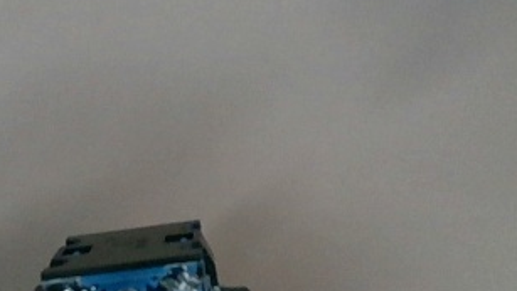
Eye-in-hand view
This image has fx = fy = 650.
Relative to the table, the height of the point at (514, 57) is 0.0 cm.
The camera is 36.2 cm above the table.
